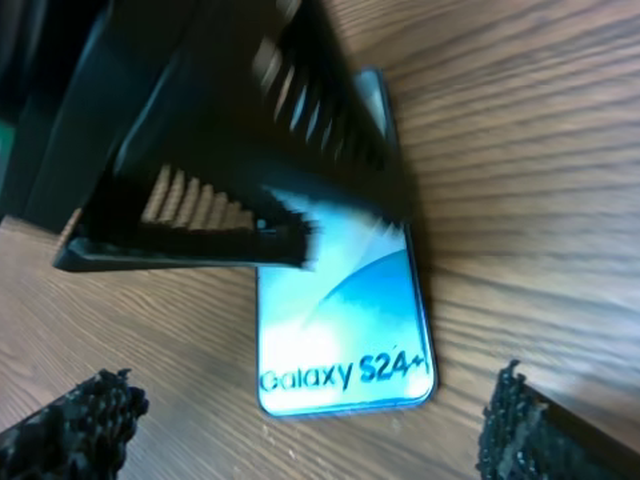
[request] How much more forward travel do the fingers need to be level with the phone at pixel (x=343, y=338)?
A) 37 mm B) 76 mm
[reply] B) 76 mm
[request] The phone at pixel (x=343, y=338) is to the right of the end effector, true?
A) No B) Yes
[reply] B) Yes
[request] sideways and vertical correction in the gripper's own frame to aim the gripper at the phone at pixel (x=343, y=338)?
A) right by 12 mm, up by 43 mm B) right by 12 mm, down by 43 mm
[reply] B) right by 12 mm, down by 43 mm
